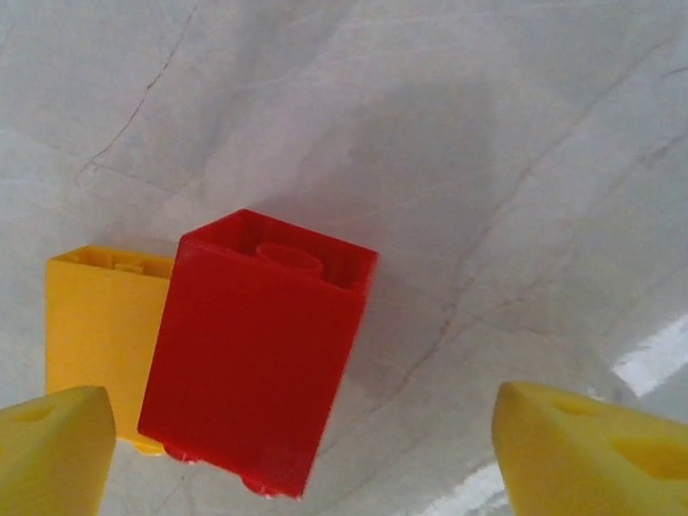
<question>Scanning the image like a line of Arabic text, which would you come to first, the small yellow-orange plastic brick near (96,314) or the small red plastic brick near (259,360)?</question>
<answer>The small red plastic brick</answer>
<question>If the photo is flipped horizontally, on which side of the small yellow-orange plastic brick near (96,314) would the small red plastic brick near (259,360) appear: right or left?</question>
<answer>Left</answer>
